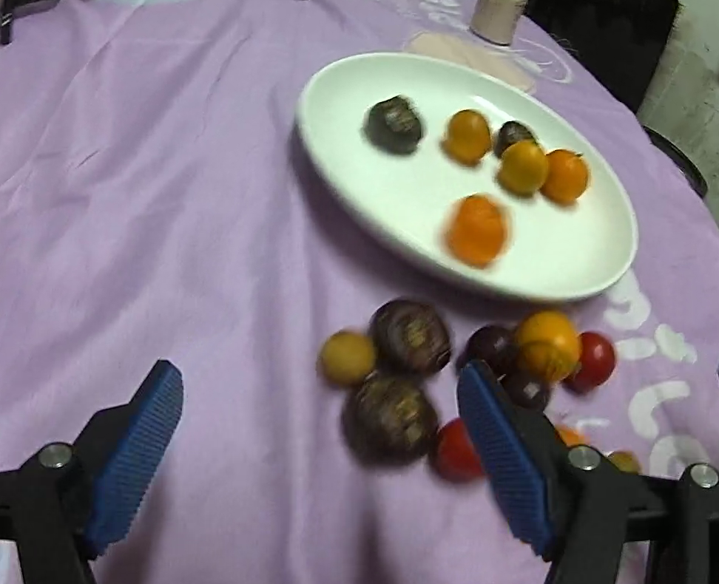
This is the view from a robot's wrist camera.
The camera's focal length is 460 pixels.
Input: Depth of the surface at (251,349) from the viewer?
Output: Approx. 0.196 m
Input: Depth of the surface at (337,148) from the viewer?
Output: Approx. 0.283 m
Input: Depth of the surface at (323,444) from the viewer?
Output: Approx. 0.181 m
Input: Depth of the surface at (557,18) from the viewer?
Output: Approx. 1.116 m
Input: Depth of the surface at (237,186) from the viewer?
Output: Approx. 0.253 m
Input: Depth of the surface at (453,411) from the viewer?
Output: Approx. 0.207 m
